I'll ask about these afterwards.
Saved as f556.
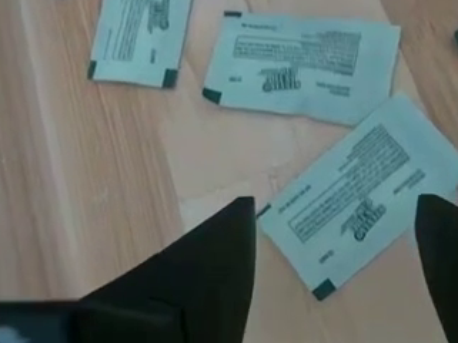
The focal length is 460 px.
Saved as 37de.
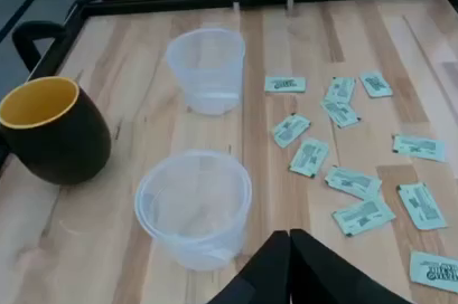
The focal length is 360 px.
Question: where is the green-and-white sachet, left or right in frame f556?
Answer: left

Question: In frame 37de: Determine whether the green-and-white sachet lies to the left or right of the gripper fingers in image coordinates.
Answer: right

